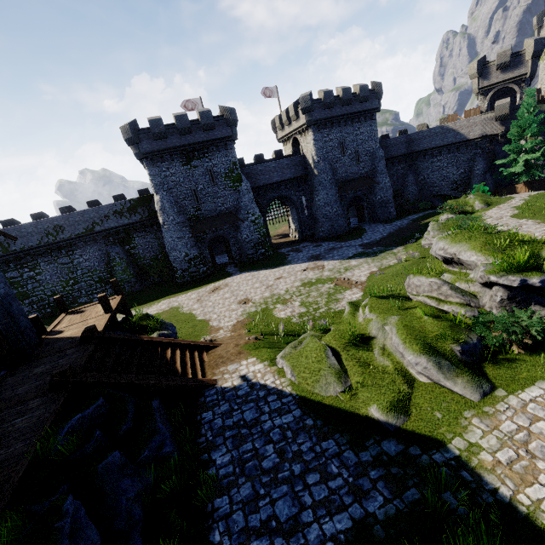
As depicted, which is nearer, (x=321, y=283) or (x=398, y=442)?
(x=398, y=442)

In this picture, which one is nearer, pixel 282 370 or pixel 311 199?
pixel 282 370

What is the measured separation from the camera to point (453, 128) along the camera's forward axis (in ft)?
117

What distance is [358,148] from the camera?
36.2 metres

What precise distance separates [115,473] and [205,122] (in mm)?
30583

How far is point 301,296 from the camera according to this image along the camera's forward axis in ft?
65.7

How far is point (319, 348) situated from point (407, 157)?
40.6 metres

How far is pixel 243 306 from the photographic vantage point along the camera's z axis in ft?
68.1

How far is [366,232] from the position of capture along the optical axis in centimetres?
3419

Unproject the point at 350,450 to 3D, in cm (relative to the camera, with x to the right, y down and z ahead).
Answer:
(188, 429, 658)

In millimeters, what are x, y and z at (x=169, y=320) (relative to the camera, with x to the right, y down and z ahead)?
(-8134, 3782, 21422)

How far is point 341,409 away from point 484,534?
3.52m

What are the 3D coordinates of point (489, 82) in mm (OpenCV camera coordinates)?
(27836, -24445, 35000)

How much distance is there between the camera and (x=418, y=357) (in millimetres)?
7590

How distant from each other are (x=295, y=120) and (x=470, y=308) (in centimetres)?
3353

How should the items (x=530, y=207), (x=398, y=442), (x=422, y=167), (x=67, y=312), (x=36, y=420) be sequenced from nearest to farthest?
(x=398, y=442) → (x=36, y=420) → (x=67, y=312) → (x=530, y=207) → (x=422, y=167)

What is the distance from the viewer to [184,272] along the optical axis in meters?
31.4

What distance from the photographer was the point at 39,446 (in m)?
5.83

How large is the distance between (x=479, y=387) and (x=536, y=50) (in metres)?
45.3

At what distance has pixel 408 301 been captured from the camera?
12055 mm

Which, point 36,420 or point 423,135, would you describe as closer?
point 36,420

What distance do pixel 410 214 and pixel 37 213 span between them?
156ft

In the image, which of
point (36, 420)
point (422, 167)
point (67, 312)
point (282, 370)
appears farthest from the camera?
point (422, 167)
